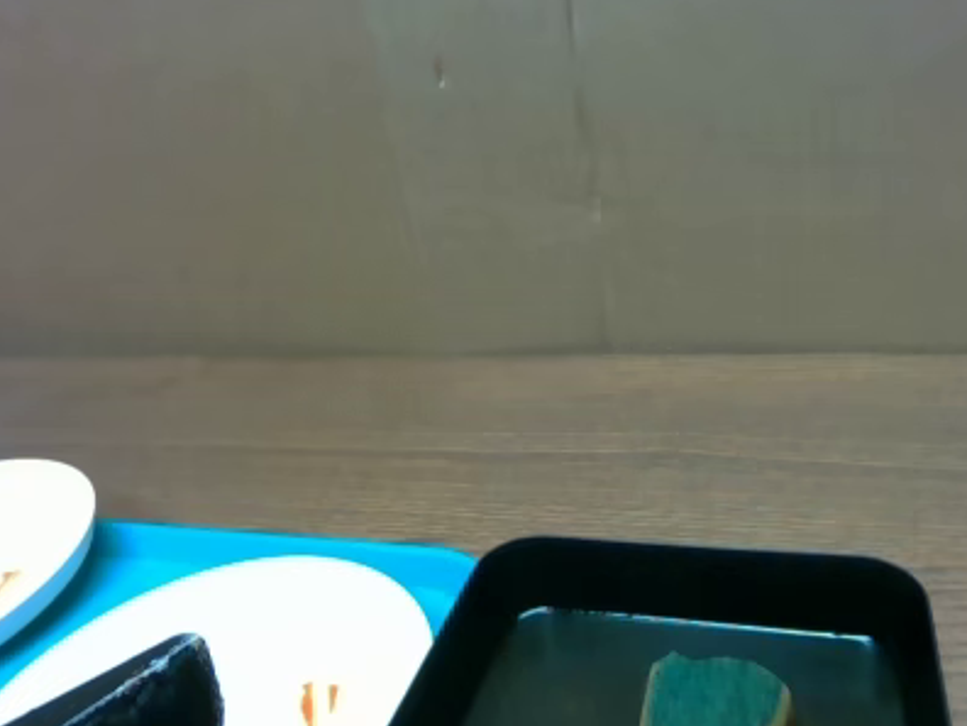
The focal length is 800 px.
the green sponge L/R: Right.
fingertips to the tray at 147,553: 43.9 centimetres.
the green sponge distance along gripper axis: 13.8 centimetres.
